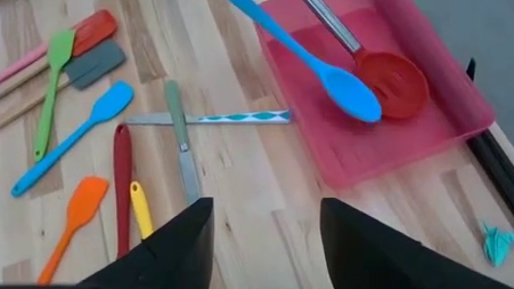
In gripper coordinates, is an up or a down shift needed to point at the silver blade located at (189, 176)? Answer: down
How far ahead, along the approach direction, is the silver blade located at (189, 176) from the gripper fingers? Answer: approx. 32.4 cm
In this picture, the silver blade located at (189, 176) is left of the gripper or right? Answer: left
